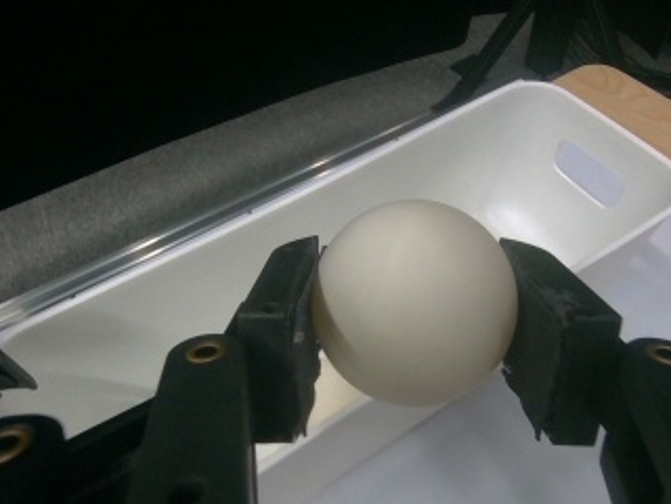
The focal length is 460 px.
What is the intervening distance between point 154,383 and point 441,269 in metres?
0.21

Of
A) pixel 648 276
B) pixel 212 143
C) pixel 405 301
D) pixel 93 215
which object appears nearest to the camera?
pixel 405 301

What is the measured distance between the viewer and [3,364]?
144mm

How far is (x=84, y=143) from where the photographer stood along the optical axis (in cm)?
109.9

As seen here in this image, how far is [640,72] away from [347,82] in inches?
32.79

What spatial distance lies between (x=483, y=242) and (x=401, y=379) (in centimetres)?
3.1

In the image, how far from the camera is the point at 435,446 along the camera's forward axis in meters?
0.22

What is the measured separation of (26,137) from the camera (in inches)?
40.72

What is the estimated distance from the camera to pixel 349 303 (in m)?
0.09

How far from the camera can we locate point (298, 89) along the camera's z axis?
1.21 meters

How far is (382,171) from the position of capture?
21.6 cm

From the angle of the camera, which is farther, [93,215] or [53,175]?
[93,215]

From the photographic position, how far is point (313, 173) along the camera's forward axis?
1.23 meters

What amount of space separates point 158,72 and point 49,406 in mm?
1001

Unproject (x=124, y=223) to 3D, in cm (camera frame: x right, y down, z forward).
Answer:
(-54.5, -7.4, 121.6)

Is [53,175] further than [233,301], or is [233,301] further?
[53,175]

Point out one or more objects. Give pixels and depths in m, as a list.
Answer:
- bin (590, 227): 0.234 m

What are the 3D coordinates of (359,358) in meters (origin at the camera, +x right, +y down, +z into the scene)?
(0.005, 0.020, 0.086)
